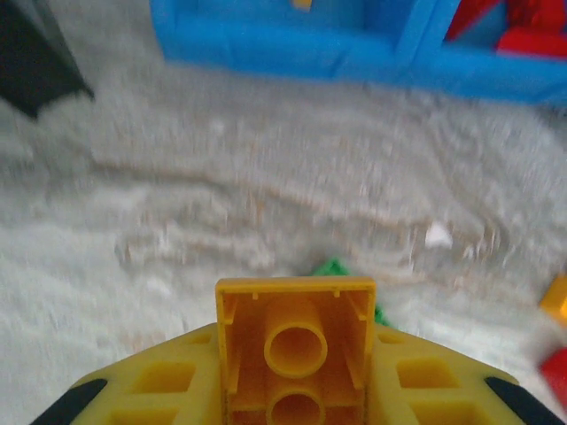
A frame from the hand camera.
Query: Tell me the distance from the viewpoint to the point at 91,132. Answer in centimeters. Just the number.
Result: 23.5
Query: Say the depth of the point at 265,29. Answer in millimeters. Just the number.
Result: 202
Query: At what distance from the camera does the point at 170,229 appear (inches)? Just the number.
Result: 9.2
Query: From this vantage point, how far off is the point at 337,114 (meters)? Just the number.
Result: 0.260
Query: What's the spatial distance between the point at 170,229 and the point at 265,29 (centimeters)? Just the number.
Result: 13.9
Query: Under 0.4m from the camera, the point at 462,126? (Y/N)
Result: Y.
